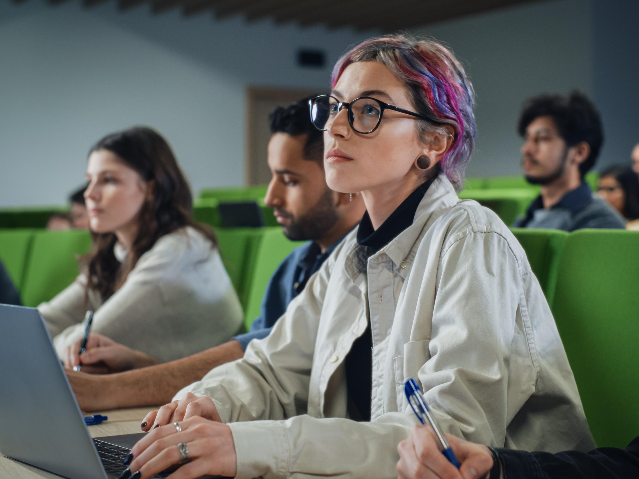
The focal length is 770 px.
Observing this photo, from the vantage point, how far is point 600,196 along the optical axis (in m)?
3.87

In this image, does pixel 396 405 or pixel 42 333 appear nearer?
pixel 42 333

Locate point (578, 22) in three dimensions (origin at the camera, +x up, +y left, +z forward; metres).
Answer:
(2.33, -2.79, 8.21)

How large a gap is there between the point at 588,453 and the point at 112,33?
8.72m

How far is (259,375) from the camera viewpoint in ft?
4.15

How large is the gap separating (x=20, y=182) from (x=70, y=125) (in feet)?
2.68

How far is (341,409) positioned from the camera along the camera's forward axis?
120 centimetres

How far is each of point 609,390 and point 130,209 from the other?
1430 millimetres

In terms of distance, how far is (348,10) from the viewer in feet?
29.5

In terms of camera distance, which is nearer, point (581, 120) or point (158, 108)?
point (581, 120)

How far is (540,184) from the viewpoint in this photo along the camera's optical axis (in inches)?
121

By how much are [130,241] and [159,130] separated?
7.13m

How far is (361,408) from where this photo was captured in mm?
1217

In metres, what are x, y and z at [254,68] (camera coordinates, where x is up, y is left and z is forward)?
(2.11, 0.79, 9.63)

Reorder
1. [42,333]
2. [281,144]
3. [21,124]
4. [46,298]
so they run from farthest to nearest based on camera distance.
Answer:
[21,124], [46,298], [281,144], [42,333]

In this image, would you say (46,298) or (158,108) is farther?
(158,108)

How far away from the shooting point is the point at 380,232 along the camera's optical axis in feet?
3.80

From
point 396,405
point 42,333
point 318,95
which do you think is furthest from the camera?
point 318,95

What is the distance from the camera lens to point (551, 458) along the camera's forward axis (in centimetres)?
87

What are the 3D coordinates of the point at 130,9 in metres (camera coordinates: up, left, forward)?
(2.58, 2.12, 8.89)

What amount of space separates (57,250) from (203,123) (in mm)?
6451

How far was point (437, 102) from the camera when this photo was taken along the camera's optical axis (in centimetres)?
115

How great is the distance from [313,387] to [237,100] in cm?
864
